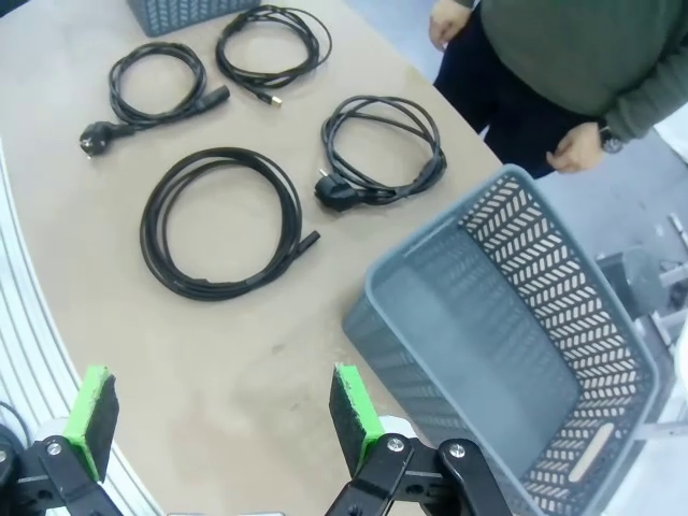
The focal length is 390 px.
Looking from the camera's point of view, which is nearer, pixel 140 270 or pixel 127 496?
pixel 127 496

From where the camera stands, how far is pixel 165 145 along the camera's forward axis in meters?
0.426

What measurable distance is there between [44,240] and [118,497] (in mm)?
300

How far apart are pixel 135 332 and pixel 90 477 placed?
0.330 meters

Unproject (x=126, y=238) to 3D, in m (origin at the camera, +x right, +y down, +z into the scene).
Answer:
(-0.240, -0.030, 0.382)

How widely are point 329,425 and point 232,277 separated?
176 mm

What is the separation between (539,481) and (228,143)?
536mm

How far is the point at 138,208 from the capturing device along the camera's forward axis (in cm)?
39.6

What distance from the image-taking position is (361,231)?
425mm

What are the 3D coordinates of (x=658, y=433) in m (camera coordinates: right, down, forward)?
(0.705, 0.378, 0.606)

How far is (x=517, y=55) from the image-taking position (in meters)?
0.511

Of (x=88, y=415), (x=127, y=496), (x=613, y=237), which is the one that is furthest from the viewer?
(x=613, y=237)

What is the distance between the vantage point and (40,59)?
0.448 m

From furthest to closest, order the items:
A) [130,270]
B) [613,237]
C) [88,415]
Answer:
1. [613,237]
2. [130,270]
3. [88,415]

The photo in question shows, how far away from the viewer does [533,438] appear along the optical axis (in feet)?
1.276

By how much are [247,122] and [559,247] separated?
39.3cm

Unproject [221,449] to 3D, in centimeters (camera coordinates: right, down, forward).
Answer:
(-11.6, 17.5, 33.0)

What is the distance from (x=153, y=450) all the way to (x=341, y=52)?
0.567m

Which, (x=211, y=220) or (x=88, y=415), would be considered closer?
(x=88, y=415)

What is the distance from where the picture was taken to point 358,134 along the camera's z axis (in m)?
0.470

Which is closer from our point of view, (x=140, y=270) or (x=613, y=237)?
(x=140, y=270)

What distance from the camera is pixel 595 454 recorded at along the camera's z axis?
1.046 feet

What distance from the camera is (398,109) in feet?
1.581
